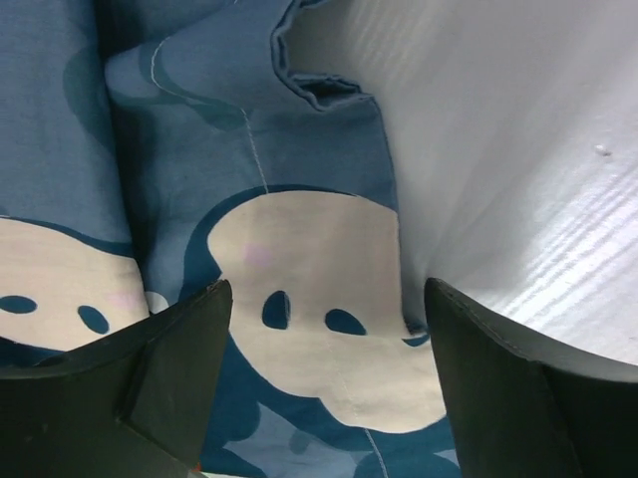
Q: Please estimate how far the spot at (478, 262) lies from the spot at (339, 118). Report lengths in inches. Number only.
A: 2.7
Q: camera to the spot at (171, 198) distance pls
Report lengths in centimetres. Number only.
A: 16.8
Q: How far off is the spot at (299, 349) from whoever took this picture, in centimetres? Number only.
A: 18.3
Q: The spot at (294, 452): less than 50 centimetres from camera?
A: Yes.
